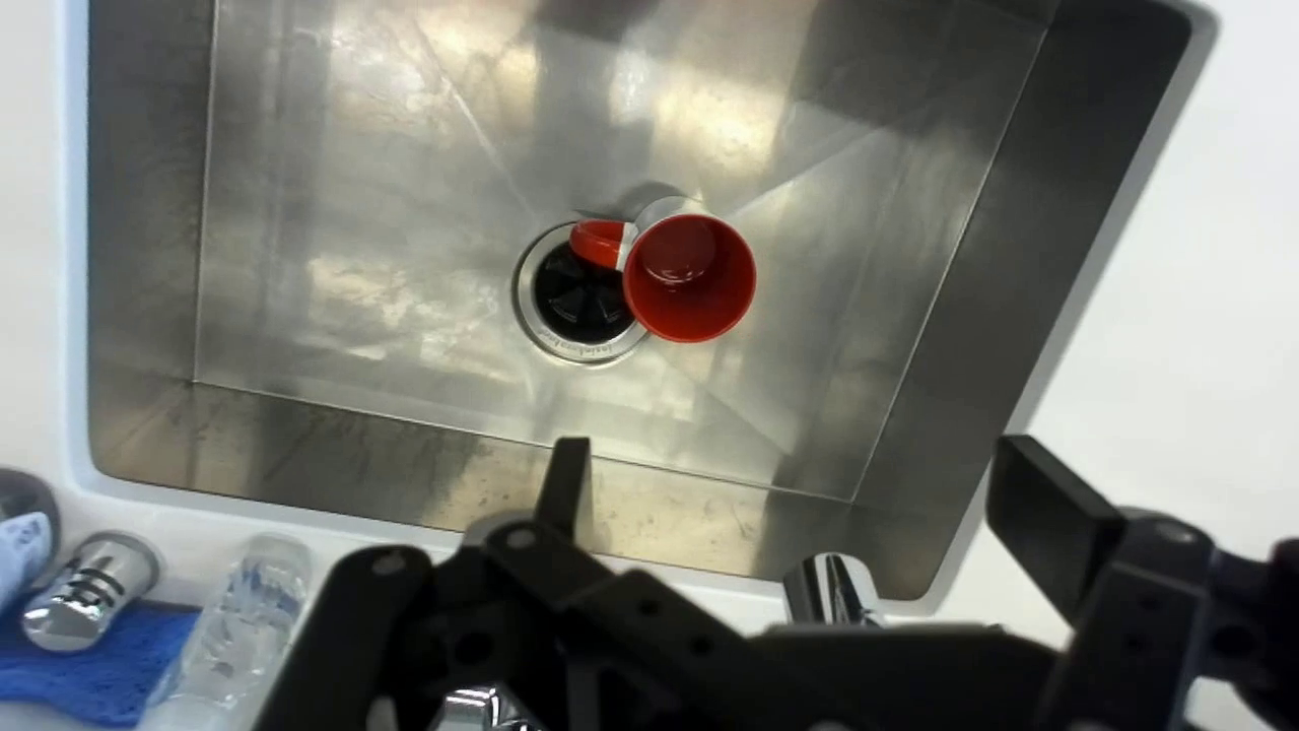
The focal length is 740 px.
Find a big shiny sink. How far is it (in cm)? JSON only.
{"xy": [355, 253], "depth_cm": 56.3}
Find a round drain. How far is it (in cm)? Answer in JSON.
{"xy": [574, 305], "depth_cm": 60.2}
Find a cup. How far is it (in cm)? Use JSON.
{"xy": [691, 278], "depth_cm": 57.9}
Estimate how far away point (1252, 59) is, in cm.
41.7
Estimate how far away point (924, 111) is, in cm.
57.0
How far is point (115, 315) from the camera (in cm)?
43.1
